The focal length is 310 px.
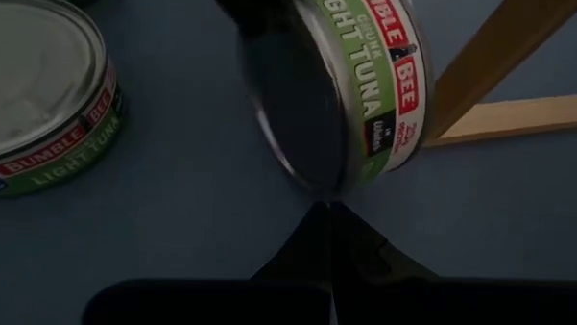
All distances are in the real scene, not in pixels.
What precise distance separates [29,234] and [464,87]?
192 mm

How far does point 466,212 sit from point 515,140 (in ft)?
0.217

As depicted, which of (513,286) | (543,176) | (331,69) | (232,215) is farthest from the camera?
(543,176)

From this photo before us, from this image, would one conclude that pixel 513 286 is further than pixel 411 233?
No

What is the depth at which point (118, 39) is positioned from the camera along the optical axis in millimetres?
179

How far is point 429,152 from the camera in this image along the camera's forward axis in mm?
174

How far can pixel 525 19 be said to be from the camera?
10.3 centimetres

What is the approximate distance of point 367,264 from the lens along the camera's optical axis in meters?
0.063

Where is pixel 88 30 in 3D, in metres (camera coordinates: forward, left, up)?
(0.134, 0.085, 0.056)

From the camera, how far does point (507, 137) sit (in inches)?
7.31

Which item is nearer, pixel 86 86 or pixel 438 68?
pixel 86 86

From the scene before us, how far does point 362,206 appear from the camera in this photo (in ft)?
0.503

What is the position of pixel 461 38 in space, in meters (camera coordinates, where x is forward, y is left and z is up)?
(0.220, -0.125, 0.089)

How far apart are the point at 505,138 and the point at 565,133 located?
0.047 metres

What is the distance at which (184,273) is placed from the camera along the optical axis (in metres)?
0.129

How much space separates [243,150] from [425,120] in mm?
90

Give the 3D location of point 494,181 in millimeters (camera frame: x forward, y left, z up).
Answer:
(171, -116, -11)

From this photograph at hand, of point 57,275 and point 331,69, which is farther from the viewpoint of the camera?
point 57,275

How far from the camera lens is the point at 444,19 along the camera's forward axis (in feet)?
0.747

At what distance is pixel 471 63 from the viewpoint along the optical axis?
0.126 metres

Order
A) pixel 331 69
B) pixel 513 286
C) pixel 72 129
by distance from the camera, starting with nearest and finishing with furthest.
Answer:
1. pixel 513 286
2. pixel 331 69
3. pixel 72 129

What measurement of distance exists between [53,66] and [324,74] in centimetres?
10.9

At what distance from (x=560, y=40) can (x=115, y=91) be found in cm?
31.0
